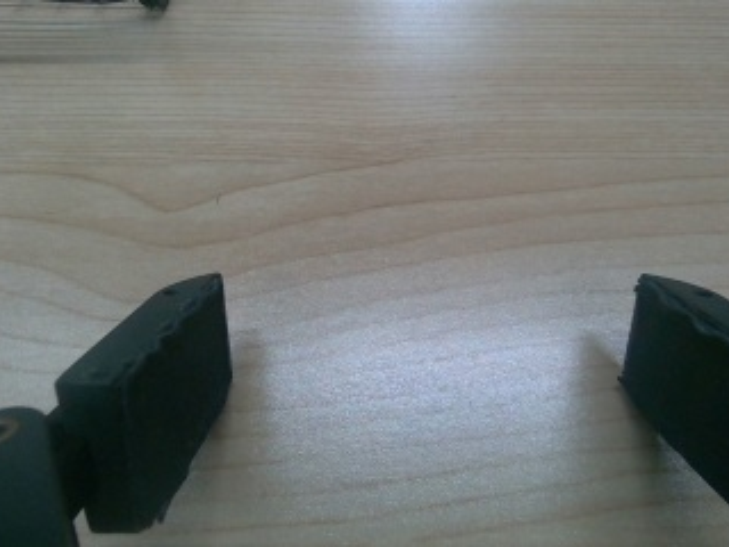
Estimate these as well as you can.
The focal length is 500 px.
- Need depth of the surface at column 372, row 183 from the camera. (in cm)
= 13.4
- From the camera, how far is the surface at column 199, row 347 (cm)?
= 8.0
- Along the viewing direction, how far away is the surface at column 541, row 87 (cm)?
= 15.0
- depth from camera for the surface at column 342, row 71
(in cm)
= 15.6
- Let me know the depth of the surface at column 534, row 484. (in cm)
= 9.6
